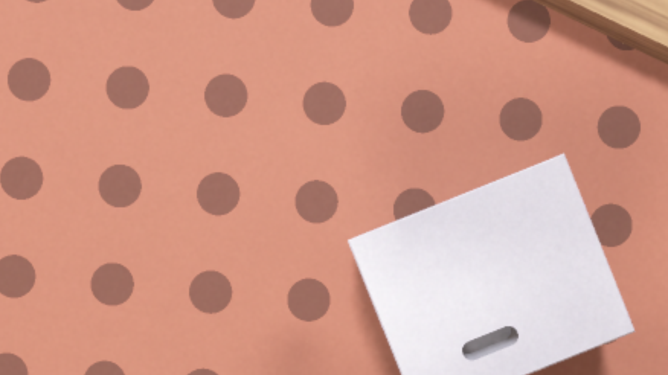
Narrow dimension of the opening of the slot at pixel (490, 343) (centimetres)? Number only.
0.5

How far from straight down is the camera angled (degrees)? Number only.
7

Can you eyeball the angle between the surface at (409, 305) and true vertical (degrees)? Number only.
90

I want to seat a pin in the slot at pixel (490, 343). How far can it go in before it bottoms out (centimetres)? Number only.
1.1

